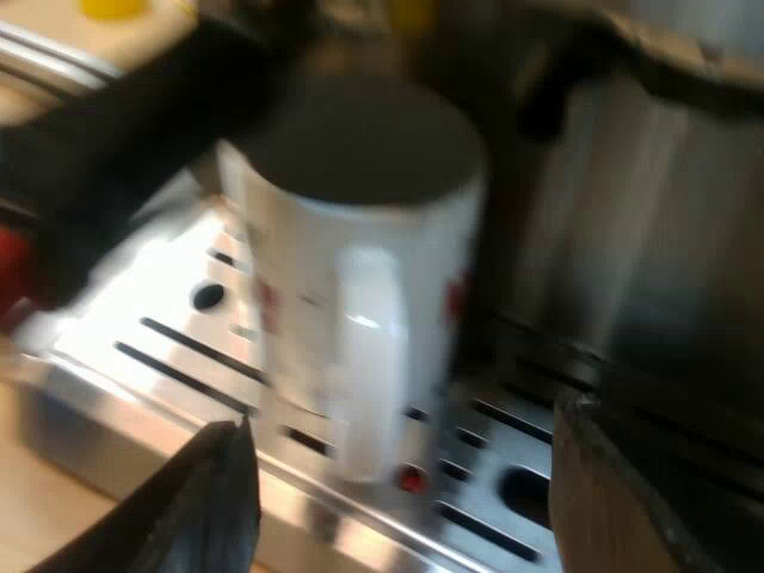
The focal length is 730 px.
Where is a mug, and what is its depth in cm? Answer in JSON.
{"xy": [359, 185], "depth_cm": 21.7}
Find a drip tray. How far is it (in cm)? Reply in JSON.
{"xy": [160, 358], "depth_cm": 28.7}
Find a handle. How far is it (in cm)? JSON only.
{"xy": [373, 328], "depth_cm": 21.0}
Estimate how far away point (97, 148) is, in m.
0.139
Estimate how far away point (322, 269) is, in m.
0.224
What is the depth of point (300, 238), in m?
0.220
